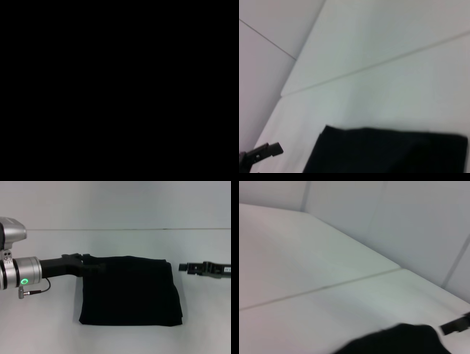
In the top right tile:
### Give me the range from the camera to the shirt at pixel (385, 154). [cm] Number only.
33.7

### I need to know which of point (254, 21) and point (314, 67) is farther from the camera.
point (254, 21)

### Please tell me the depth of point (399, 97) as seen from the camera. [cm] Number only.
39.3

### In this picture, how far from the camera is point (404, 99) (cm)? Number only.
38.1

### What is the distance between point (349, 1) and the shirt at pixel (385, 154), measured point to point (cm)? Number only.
65.1

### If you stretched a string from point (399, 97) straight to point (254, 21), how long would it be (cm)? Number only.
70.1

